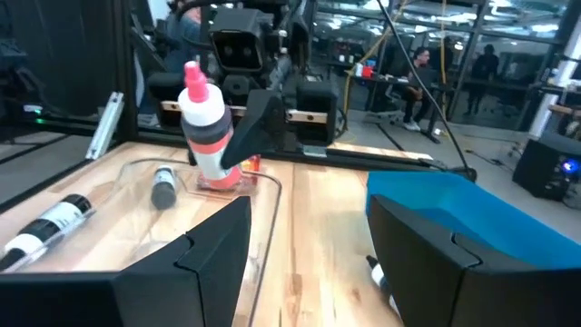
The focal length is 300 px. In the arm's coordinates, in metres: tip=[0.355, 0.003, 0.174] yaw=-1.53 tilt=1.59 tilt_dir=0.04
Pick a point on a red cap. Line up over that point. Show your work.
Red cap: pixel (196, 81)
Going straight down, the gripper lands: below the image
Error right in the image ≈ -0.071 m
Error up in the image ≈ 0.086 m
Image right, in the arm's axes = (cos(yaw), sin(yaw)) = (cos(-1.53), sin(-1.53)) = (0.041, -0.999)
Image up, in the arm's axes = (-sin(yaw), cos(yaw)) = (0.999, 0.041)
Move = error right × image right + error up × image up = -0.071 × (0.041, -0.999) + 0.086 × (0.999, 0.041) = (0.083, 0.074) m
Goal = tip + move = (0.355, 0.003) + (0.083, 0.074) = (0.438, 0.077) m
Length of the move = √(0.083² + 0.074²) = 0.111 m
Lined up before moving (within 0.02 m)? 0.111 ≥ 0.02, so no
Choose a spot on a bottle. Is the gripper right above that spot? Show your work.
Bottle: pixel (206, 117)
Going straight down, the gripper lands: below the image
Error right in the image ≈ -0.065 m
Error up in the image ≈ 0.091 m
Image right, in the arm's axes = (cos(yaw), sin(yaw)) = (cos(-1.53), sin(-1.53)) = (0.041, -0.999)
Image up, in the arm's axes = (-sin(yaw), cos(yaw)) = (0.999, 0.041)
Move = error right × image right + error up × image up = -0.065 × (0.041, -0.999) + 0.091 × (0.999, 0.041) = (0.088, 0.069) m
Goal = tip + move = (0.355, 0.003) + (0.088, 0.069) = (0.443, 0.072) m
Length of the move = √(0.088² + 0.069²) = 0.112 m
Lined up (within 0.02 m)? 0.112 ≥ 0.02, so no
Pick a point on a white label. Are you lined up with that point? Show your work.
White label: pixel (64, 213)
Going straight down, the gripper lands: below the image
Error right in the image ≈ -0.262 m
Error up in the image ≈ 0.202 m
Image right, in the arm's axes = (cos(yaw), sin(yaw)) = (cos(-1.53), sin(-1.53)) = (0.041, -0.999)
Image up, in the arm's axes = (-sin(yaw), cos(yaw)) = (0.999, 0.041)
Move = error right × image right + error up × image up = -0.262 × (0.041, -0.999) + 0.202 × (0.999, 0.041) = (0.191, 0.270) m
Goal = tip + move = (0.355, 0.003) + (0.191, 0.270) = (0.546, 0.273) m
Length of the move = √(0.191² + 0.270²) = 0.331 m
Lined up (within 0.02 m)? 0.331 ≥ 0.02, so no
